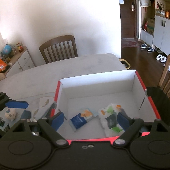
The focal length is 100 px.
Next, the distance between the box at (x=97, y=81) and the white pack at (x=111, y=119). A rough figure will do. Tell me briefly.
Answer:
Straight line: 14 cm.
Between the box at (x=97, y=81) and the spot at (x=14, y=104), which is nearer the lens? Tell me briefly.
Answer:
The spot at (x=14, y=104), by the look of it.
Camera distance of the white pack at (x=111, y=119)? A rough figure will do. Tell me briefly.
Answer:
About 29 cm from the camera.
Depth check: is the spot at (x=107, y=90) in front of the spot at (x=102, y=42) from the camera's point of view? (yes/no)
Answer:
yes
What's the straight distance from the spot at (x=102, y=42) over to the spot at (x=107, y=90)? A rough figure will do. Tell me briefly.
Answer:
Estimated: 106 cm.
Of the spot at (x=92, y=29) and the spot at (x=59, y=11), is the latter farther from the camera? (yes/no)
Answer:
no
